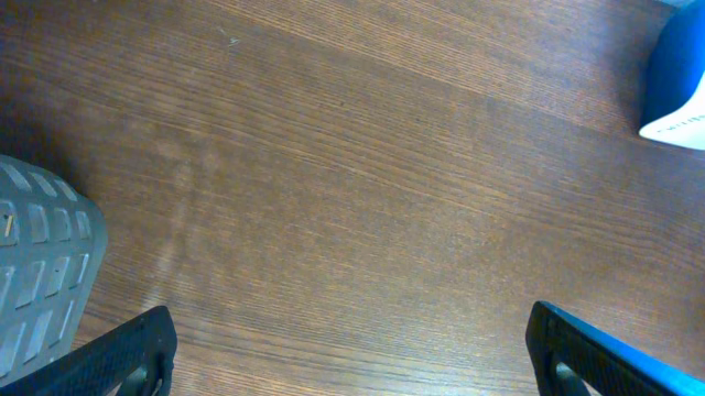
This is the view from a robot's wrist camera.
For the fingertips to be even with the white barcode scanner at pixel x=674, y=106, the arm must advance 9.1in.
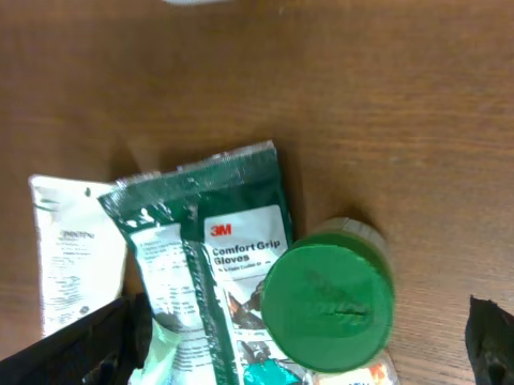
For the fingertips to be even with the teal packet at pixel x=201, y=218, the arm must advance 6.2in.
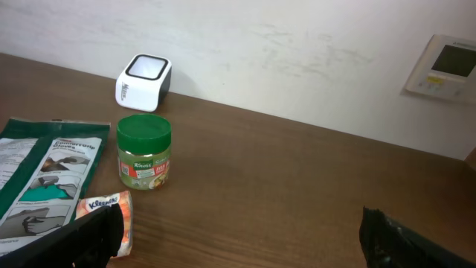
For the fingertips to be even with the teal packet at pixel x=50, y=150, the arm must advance 8.7in.
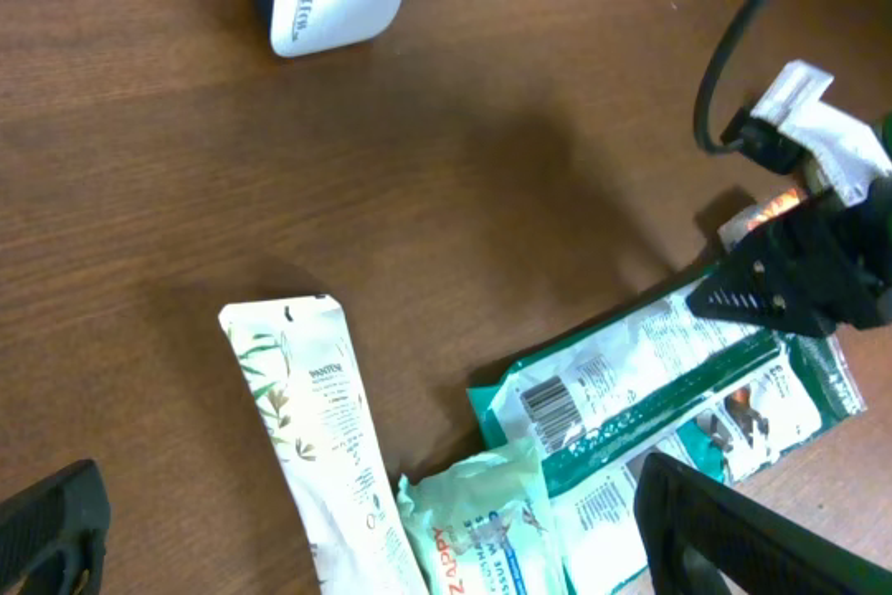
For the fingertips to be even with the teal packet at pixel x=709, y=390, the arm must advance 8.2in.
